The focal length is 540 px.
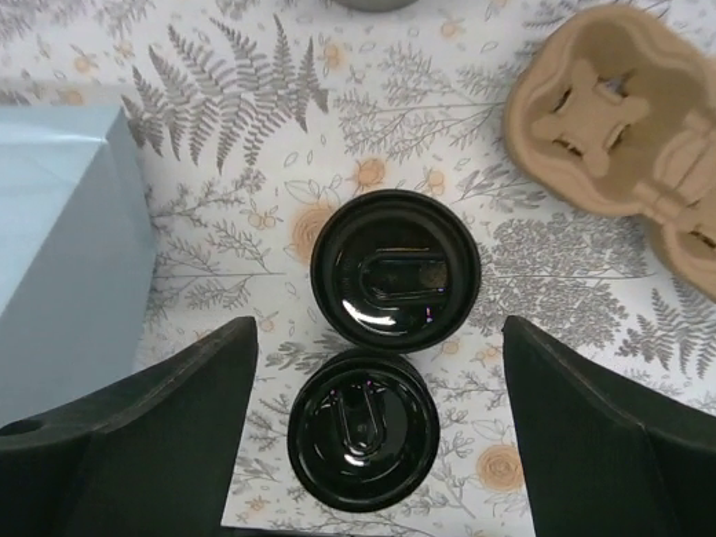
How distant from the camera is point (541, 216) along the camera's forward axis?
0.366 metres

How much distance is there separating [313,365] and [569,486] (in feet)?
1.036

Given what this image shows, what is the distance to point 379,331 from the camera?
28.3 centimetres

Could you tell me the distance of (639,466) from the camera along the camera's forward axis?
2.71 inches

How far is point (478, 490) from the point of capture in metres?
0.410

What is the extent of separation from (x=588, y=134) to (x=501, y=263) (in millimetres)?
102

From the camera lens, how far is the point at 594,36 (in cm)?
29.2

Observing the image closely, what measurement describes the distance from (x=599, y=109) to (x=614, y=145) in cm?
2.5

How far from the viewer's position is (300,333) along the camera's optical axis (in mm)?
398

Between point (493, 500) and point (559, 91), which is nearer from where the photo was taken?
point (559, 91)

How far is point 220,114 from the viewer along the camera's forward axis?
1.223 feet

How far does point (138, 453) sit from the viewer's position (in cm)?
8.1

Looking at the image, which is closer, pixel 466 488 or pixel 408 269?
pixel 408 269

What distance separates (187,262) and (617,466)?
35.8 cm

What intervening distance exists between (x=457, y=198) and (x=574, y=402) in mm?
287

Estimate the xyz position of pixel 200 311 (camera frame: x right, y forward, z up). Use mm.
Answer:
(-115, 401, -32)

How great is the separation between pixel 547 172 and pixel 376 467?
20.2 cm

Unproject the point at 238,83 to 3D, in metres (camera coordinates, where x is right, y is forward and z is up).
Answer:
(-0.080, 0.368, 0.125)

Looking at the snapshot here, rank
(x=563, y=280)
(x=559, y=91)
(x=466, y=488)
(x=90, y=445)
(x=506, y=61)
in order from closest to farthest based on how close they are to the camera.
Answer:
(x=90, y=445), (x=559, y=91), (x=506, y=61), (x=563, y=280), (x=466, y=488)

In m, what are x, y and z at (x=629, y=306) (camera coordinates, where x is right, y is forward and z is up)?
(0.192, 0.372, -0.027)

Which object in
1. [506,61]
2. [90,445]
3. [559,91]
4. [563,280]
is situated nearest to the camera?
[90,445]

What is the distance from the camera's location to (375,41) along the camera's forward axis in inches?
13.95

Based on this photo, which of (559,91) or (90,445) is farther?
(559,91)
